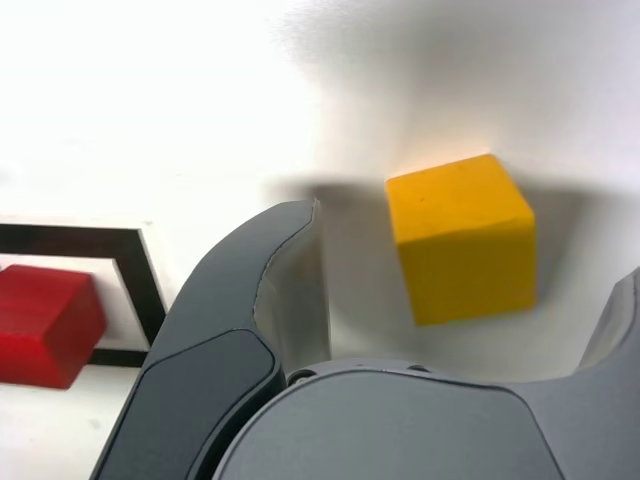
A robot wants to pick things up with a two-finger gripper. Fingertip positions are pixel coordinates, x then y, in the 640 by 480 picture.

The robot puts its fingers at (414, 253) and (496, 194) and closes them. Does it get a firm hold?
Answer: No

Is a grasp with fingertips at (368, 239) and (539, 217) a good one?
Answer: Yes

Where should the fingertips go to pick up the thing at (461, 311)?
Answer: [[367, 241], [543, 207]]

